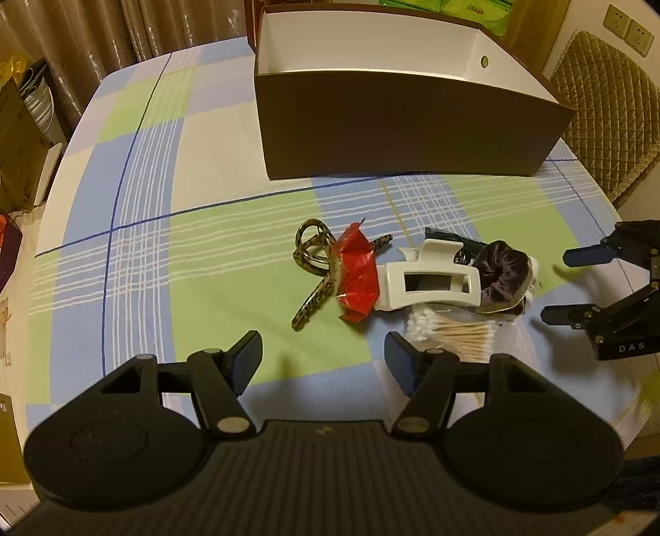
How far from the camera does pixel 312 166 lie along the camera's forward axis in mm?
290

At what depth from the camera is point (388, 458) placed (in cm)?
5.0

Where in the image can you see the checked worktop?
(136,198)

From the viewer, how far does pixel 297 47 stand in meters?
0.38

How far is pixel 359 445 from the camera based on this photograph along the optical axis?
0.178 ft

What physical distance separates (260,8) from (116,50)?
106.0cm

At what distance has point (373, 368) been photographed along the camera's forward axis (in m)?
0.21

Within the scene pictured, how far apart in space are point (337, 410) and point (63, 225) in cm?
35.8

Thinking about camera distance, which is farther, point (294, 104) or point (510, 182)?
point (510, 182)

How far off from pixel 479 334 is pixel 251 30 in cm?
58.0

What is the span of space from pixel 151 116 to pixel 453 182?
16.29 inches

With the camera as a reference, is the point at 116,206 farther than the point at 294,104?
Yes

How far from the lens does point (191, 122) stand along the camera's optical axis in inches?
13.68

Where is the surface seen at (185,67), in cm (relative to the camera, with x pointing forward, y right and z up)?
(42.9, -25.1, 35.2)

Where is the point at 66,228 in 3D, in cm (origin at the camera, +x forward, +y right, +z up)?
(26.4, -30.2, 4.1)

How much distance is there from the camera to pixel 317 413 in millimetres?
198

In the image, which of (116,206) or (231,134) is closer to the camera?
(116,206)

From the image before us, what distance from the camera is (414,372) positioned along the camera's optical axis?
101 millimetres
